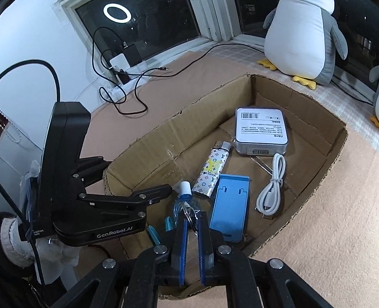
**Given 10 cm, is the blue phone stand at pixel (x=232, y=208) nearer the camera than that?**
No

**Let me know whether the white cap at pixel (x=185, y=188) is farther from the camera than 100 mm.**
Yes

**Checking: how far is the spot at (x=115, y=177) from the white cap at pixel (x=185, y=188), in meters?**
0.094 m

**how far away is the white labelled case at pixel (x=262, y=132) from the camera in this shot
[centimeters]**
19.1 cm

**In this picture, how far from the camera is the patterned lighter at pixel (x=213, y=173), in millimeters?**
195 mm

